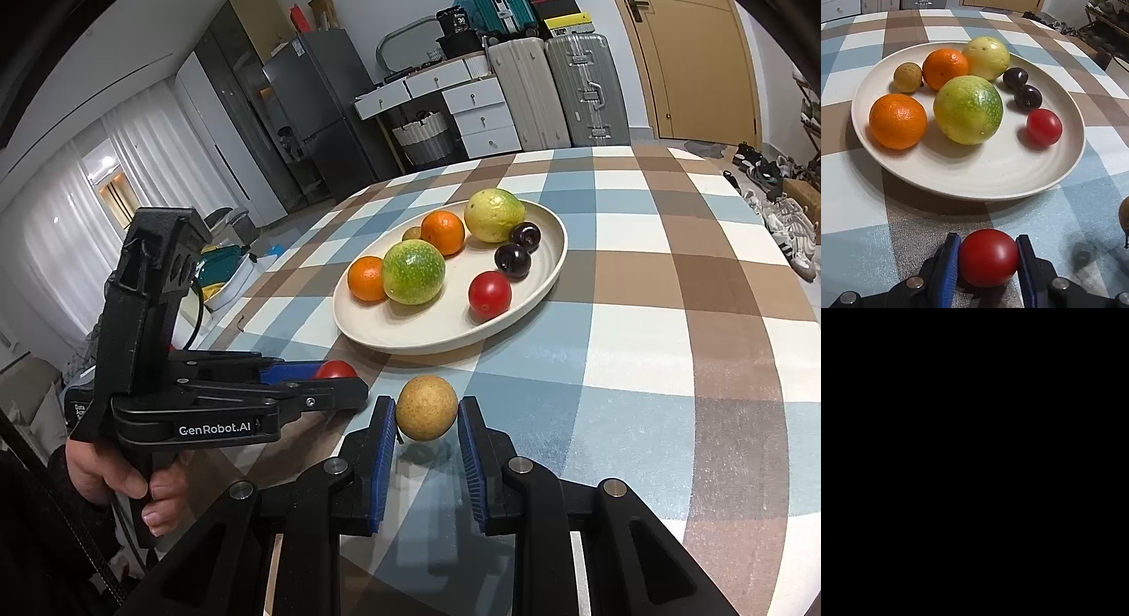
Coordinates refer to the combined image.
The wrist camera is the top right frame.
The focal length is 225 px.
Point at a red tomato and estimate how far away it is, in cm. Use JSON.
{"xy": [1043, 126], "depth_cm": 16.8}
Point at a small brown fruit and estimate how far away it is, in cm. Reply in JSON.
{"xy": [907, 77], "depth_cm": 16.9}
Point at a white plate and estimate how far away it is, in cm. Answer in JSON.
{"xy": [978, 180], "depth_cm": 15.5}
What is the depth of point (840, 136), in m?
0.151
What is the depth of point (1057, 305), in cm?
7.2
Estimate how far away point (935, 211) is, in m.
0.139
